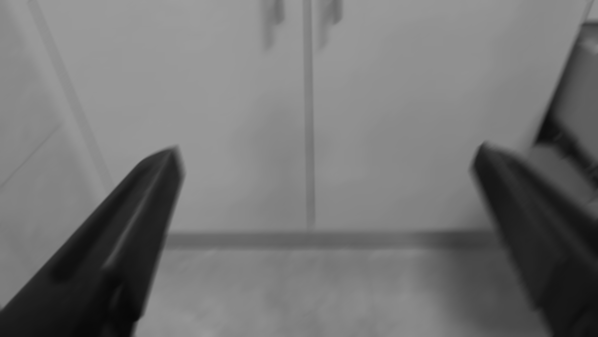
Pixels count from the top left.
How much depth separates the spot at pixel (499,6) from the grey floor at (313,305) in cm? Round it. 27 centimetres
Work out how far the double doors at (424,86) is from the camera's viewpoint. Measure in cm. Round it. 61 centimetres
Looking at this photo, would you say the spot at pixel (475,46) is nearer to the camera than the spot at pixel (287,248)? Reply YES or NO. YES
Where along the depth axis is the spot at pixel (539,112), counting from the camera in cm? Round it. 63 centimetres
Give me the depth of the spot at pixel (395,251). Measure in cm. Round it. 91 centimetres
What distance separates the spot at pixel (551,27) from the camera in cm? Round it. 55 centimetres
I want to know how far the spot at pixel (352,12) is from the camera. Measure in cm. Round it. 55 centimetres
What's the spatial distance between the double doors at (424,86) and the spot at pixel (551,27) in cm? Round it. 19 centimetres
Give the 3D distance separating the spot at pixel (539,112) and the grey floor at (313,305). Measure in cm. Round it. 55 centimetres
